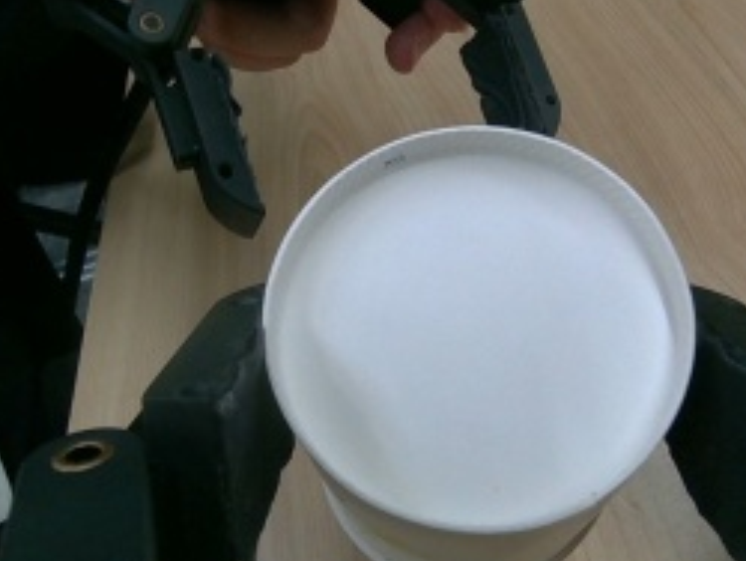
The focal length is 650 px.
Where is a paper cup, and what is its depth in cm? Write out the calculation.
Location: (478, 302)
Edges: (301, 440), (675, 253)
Span in the image = sqrt((675 - 301)**2 + (440 - 253)**2) = 418 px
True span ~ 5.2 cm
Distance from the camera = focal length * true span / span in the image = 650 * 5.2 / 418 = 8.1 cm
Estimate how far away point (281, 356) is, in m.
0.081
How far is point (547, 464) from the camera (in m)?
0.075
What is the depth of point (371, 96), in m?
0.379
